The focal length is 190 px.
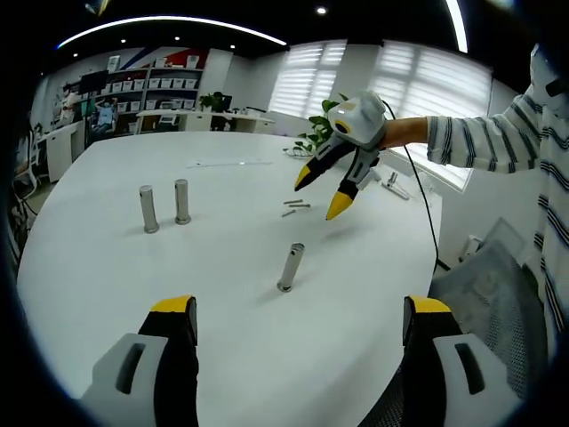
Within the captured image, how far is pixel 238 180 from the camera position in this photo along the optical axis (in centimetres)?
42.9

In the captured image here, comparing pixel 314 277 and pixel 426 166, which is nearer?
pixel 314 277

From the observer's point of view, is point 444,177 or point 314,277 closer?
point 314,277

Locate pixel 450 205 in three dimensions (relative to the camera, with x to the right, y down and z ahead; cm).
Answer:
(185.1, -14.0, 172.3)

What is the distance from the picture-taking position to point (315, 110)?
9.721 feet

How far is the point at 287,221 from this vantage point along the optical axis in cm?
33.3

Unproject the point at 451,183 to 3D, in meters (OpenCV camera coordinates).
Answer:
(1.855, -0.408, 1.685)

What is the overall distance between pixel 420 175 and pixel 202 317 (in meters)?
1.548

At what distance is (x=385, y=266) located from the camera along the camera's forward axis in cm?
29.5

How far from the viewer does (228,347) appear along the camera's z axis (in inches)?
5.06

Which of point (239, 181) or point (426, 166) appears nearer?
point (239, 181)

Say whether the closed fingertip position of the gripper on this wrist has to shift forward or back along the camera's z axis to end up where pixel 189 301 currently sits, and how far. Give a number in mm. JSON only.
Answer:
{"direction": "back", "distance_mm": 29}

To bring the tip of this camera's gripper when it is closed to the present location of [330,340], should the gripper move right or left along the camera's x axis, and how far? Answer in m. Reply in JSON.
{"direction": "right", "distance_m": 0.030}

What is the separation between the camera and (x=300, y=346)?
149mm

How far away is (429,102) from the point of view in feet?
5.282

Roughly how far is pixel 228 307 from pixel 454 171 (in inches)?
100.15

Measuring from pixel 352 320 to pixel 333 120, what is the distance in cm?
26.5

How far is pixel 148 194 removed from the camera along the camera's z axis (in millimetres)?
185

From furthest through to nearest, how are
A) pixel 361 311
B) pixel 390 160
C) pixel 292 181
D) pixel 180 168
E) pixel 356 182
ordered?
pixel 390 160
pixel 292 181
pixel 180 168
pixel 356 182
pixel 361 311

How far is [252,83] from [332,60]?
2.575 meters

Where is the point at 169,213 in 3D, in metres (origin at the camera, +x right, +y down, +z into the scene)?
(-0.206, -0.006, 0.253)

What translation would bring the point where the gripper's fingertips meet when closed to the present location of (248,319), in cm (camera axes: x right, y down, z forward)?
(-5.1, 4.1, 4.5)

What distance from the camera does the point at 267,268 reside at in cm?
22.7

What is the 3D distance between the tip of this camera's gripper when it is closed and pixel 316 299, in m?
0.099

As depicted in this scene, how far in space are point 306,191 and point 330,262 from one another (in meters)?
0.251

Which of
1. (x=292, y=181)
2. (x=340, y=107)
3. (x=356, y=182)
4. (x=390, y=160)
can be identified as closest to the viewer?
(x=340, y=107)

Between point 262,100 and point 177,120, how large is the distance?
208.4cm
